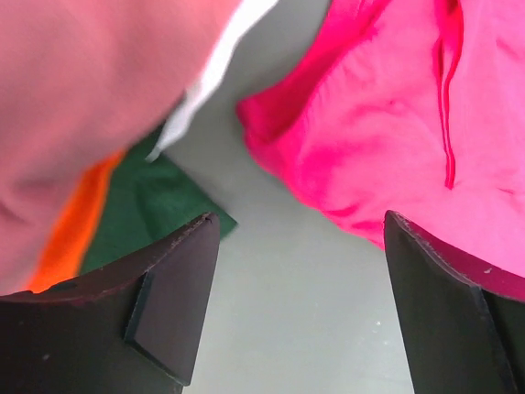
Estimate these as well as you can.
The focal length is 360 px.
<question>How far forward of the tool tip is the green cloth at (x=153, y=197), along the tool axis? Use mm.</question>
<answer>~23 mm</answer>
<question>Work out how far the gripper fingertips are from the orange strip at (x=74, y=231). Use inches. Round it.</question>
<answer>~3 in</answer>
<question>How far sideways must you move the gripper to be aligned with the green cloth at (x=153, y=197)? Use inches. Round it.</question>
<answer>left: 3 in</answer>
